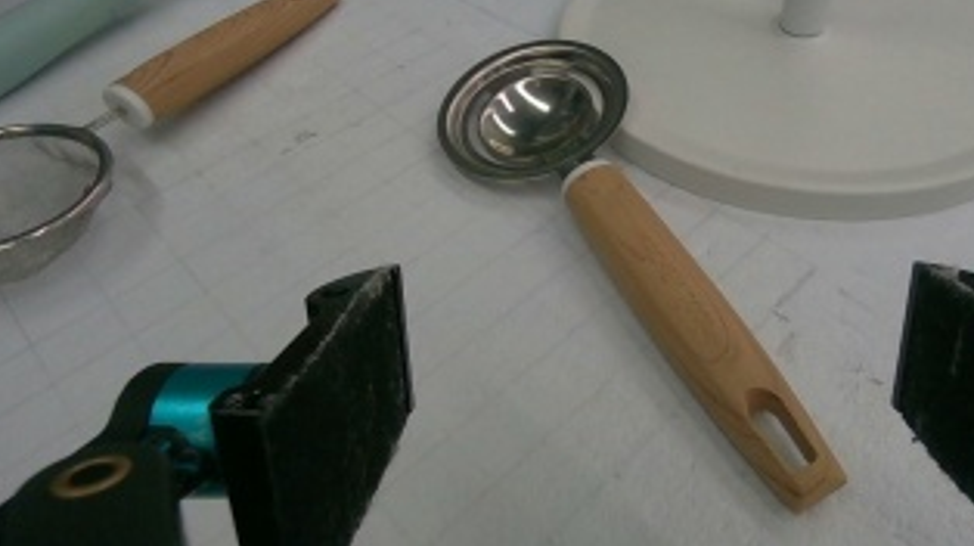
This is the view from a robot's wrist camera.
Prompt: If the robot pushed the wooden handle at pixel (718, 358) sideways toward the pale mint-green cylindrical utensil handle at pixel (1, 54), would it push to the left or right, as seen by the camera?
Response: left

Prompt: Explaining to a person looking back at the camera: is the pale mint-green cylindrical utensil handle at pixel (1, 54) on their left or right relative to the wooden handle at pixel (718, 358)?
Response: right

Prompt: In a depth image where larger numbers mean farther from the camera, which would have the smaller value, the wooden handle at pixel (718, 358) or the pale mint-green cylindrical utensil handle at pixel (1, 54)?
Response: the wooden handle

